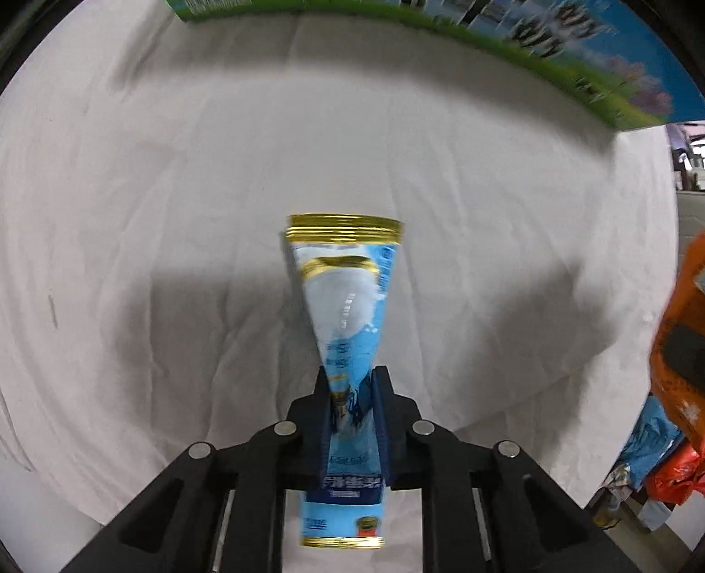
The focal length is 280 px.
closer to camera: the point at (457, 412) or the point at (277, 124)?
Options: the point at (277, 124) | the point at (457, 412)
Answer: the point at (277, 124)
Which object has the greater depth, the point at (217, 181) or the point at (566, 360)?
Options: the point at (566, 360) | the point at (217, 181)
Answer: the point at (566, 360)
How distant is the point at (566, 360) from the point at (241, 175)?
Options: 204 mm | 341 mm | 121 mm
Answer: 204 mm
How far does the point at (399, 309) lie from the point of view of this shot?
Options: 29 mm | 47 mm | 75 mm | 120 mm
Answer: 120 mm
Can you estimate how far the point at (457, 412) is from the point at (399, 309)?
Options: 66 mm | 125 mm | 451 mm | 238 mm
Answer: 66 mm
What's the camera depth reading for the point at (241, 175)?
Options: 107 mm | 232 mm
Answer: 107 mm
